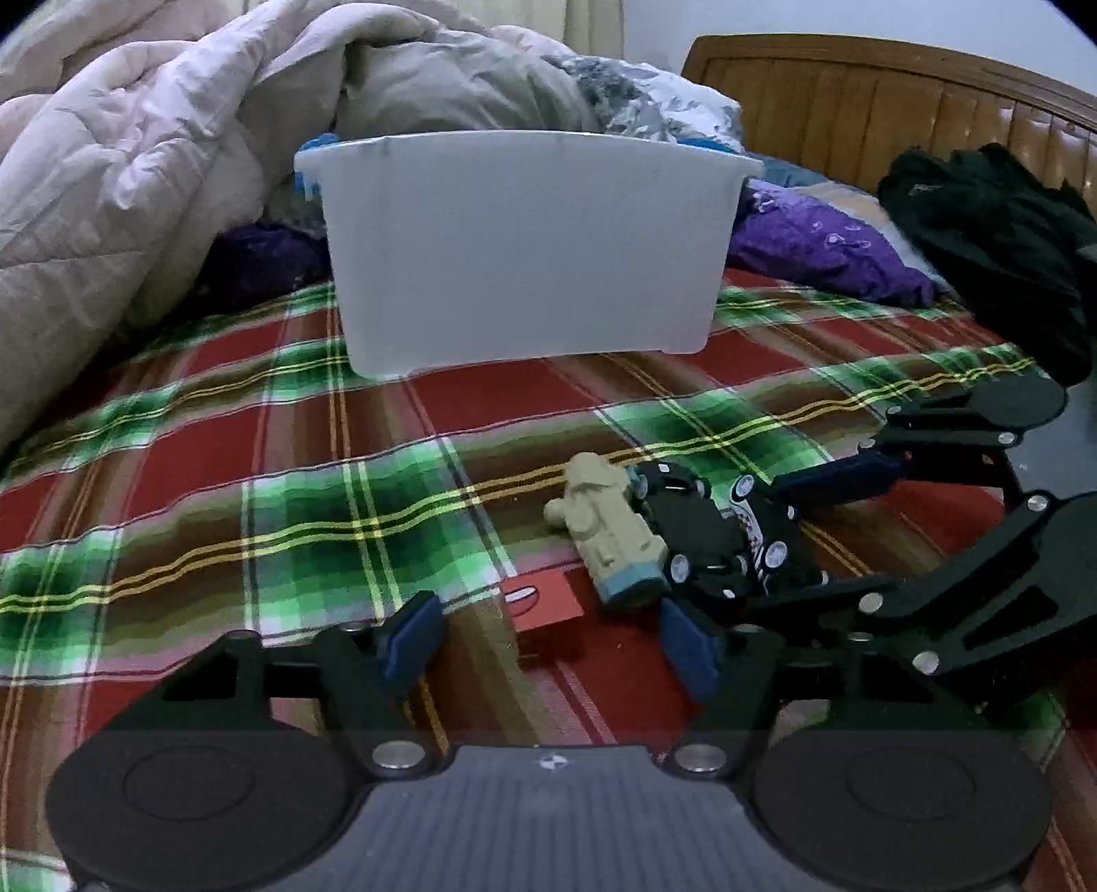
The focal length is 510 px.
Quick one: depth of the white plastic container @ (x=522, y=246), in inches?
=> 10.1 in
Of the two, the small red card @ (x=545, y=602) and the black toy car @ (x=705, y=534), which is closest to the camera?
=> the small red card
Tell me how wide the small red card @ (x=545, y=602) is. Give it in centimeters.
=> 2.0 cm
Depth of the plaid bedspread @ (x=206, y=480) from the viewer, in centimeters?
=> 20.8 cm
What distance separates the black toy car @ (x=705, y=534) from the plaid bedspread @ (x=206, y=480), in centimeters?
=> 22.5 cm
